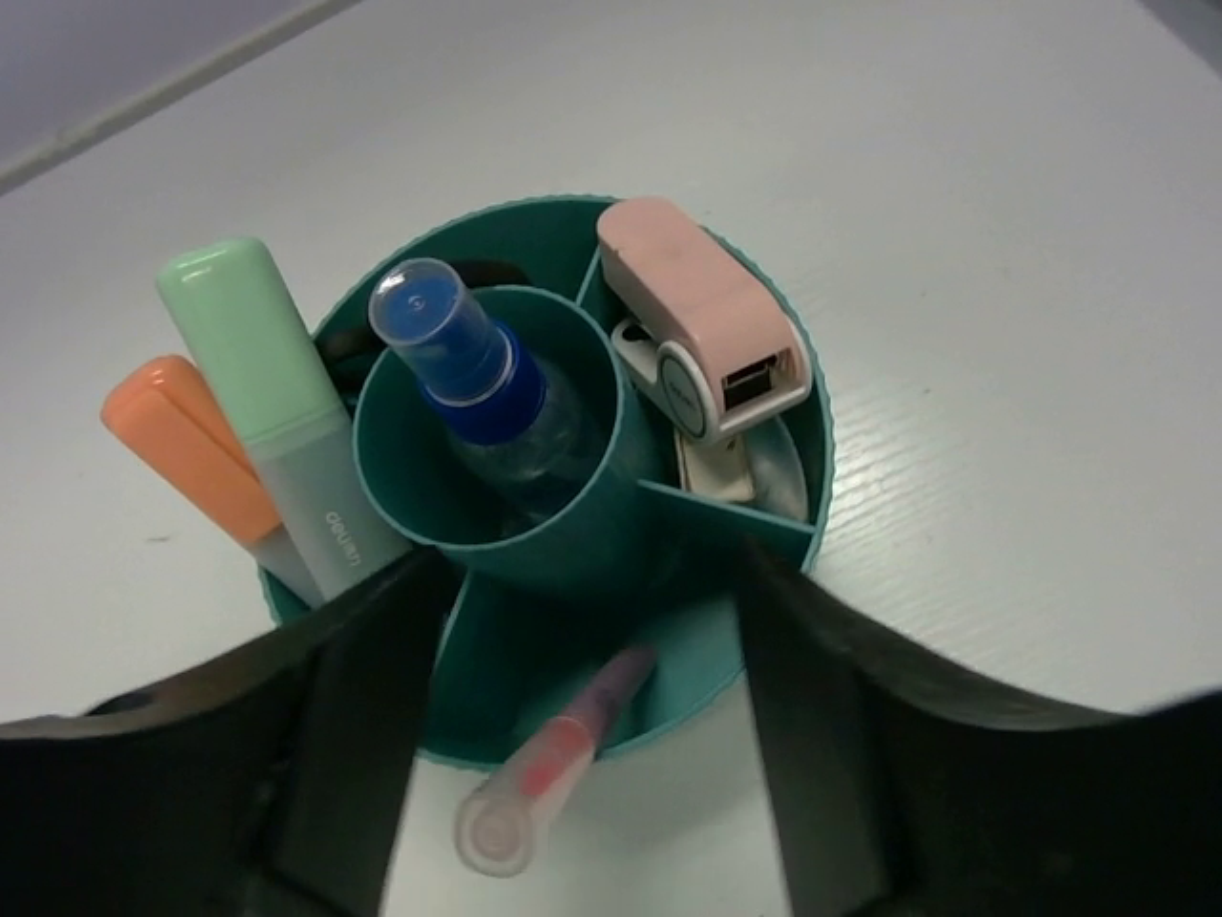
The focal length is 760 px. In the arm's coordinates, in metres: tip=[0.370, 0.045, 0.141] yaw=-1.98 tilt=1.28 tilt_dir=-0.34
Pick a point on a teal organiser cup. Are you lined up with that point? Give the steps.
Teal organiser cup: at (617, 572)
Where the gripper would land, going straight down: (659, 629)
Gap right in the picture ≈ -0.005 m
Gap up in the picture ≈ 0.009 m
Picture right, in the arm's axes = (cos(yaw), sin(yaw)) = (cos(-1.98), sin(-1.98)) = (-0.398, -0.917)
Picture up, in the arm's axes = (-sin(yaw), cos(yaw)) = (0.917, -0.398)
Move = gap right × picture right + gap up × picture up = -0.005 × (-0.398, -0.917) + 0.009 × (0.917, -0.398) = (0.010, 0.001) m
Target = tip + move = (0.370, 0.045) + (0.010, 0.001) = (0.380, 0.046) m
Distance to move = √(0.010² + 0.001²) = 0.010 m
Lined up (within 0.02 m)? 0.010 < 0.02, so yes
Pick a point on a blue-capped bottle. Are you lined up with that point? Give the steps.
Blue-capped bottle: at (524, 430)
Where the gripper would land, going straight down: (659, 629)
Gap right in the picture ≈ -0.013 m
Gap up in the picture ≈ 0.028 m
Picture right, in the arm's axes = (cos(yaw), sin(yaw)) = (cos(-1.98), sin(-1.98)) = (-0.398, -0.917)
Picture up, in the arm's axes = (-sin(yaw), cos(yaw)) = (0.917, -0.398)
Move = gap right × picture right + gap up × picture up = -0.013 × (-0.398, -0.917) + 0.028 × (0.917, -0.398) = (0.031, 0.001) m
Target = tip + move = (0.370, 0.045) + (0.031, 0.001) = (0.401, 0.046) m
Distance to move = √(0.031² + 0.001²) = 0.031 m
Lined up (within 0.02 m)? 0.031 ≥ 0.02, so no
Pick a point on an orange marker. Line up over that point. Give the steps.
Orange marker: at (163, 411)
Where the gripper would land, going straight down: (659, 629)
Gap right in the picture ≈ -0.091 m
Gap up in the picture ≈ 0.035 m
Picture right, in the arm's axes = (cos(yaw), sin(yaw)) = (cos(-1.98), sin(-1.98)) = (-0.398, -0.917)
Picture up, in the arm's axes = (-sin(yaw), cos(yaw)) = (0.917, -0.398)
Move = gap right × picture right + gap up × picture up = -0.091 × (-0.398, -0.917) + 0.035 × (0.917, -0.398) = (0.068, 0.070) m
Target = tip + move = (0.370, 0.045) + (0.068, 0.070) = (0.438, 0.115) m
Distance to move = √(0.068² + 0.070²) = 0.098 m
Lined up before moving (within 0.02 m)? 0.098 ≥ 0.02, so no
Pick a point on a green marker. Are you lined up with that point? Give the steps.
Green marker: at (226, 297)
Where the gripper would land, going straight down: (659, 629)
Gap right in the picture ≈ -0.069 m
Gap up in the picture ≈ 0.053 m
Picture right, in the arm's axes = (cos(yaw), sin(yaw)) = (cos(-1.98), sin(-1.98)) = (-0.398, -0.917)
Picture up, in the arm's axes = (-sin(yaw), cos(yaw)) = (0.917, -0.398)
Move = gap right × picture right + gap up × picture up = -0.069 × (-0.398, -0.917) + 0.053 × (0.917, -0.398) = (0.076, 0.042) m
Target = tip + move = (0.370, 0.045) + (0.076, 0.042) = (0.446, 0.087) m
Distance to move = √(0.076² + 0.042²) = 0.087 m
Lined up (within 0.02 m)? 0.087 ≥ 0.02, so no
